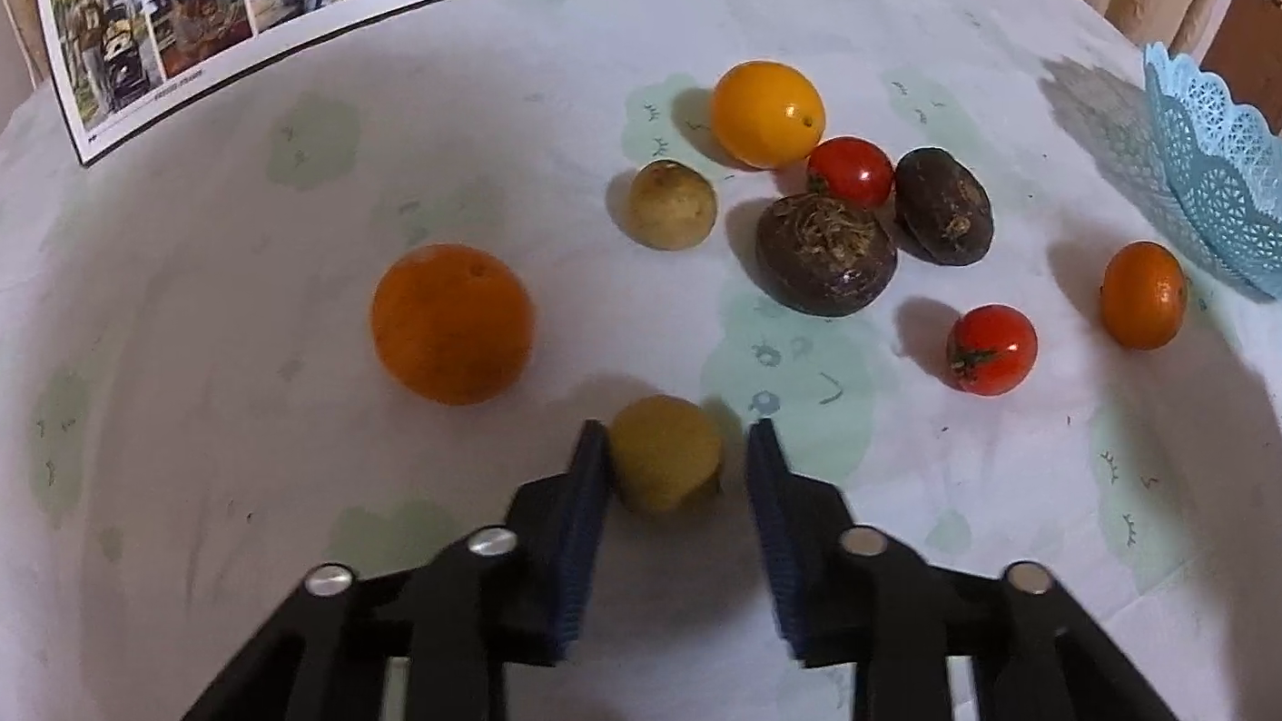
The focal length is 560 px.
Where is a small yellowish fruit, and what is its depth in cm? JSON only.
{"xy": [666, 451], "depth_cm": 11.0}
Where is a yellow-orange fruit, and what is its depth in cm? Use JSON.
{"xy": [765, 115], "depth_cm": 17.1}
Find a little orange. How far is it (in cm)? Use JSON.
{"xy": [1140, 295], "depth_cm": 14.2}
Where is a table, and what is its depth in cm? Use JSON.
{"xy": [230, 513], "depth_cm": 10.6}
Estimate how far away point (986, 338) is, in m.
0.134
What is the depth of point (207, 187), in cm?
17.7
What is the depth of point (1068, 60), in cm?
31.2
